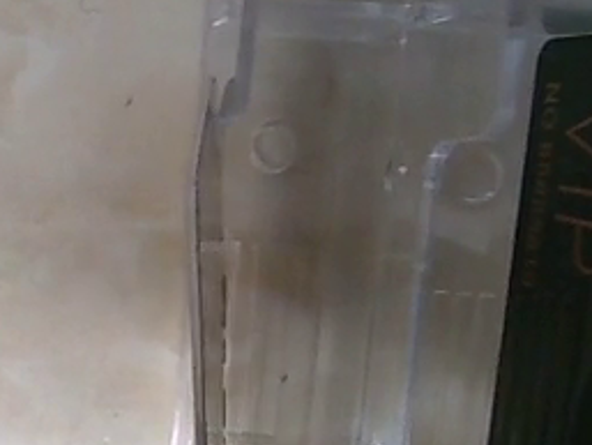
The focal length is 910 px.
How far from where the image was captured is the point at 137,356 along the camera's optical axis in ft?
0.47

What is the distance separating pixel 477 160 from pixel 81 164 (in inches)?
2.35

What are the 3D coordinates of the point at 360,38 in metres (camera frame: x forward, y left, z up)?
(0.137, -0.009, 0.027)

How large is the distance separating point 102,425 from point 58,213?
0.04m

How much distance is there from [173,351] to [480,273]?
0.05 m

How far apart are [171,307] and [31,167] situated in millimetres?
31

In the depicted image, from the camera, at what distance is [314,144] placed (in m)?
0.14

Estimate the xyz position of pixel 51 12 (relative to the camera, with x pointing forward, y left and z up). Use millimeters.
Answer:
(134, 37, 32)

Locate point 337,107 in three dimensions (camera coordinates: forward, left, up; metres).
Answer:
(0.138, -0.006, 0.017)

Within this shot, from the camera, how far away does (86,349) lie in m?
0.14

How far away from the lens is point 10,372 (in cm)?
14.1

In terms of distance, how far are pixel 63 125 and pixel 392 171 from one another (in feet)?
0.17

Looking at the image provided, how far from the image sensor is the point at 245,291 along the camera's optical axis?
0.14 meters

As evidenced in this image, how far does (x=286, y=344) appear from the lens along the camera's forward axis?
5.62 inches

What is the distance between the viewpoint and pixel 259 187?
0.458 ft

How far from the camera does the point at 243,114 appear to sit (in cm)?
13.8

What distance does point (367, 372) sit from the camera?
144mm

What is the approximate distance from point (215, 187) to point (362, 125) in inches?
0.95
